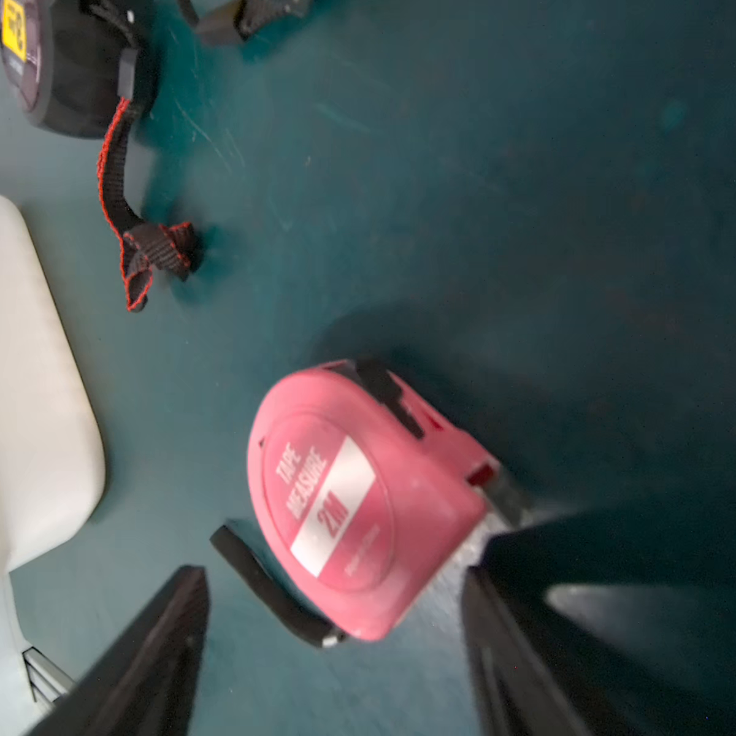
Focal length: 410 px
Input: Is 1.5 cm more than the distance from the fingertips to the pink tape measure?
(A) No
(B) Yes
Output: A
